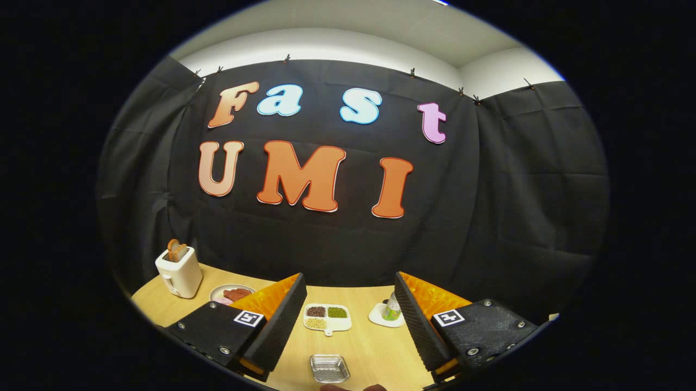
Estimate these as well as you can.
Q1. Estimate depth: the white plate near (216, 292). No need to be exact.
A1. 413 mm

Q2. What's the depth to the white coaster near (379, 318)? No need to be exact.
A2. 469 mm

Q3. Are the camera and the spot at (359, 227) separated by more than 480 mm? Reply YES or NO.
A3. YES

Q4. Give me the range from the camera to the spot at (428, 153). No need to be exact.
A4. 753 mm

